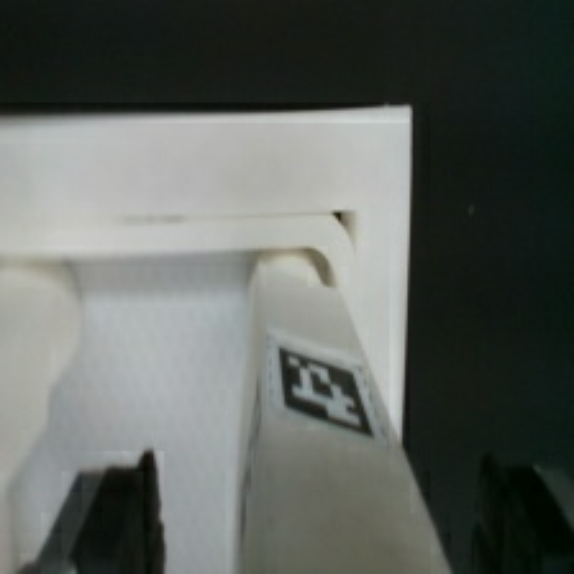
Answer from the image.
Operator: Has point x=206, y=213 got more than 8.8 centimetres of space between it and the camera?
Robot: yes
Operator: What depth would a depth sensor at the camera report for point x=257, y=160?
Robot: about 14 centimetres
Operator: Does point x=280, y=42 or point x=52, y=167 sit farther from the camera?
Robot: point x=280, y=42
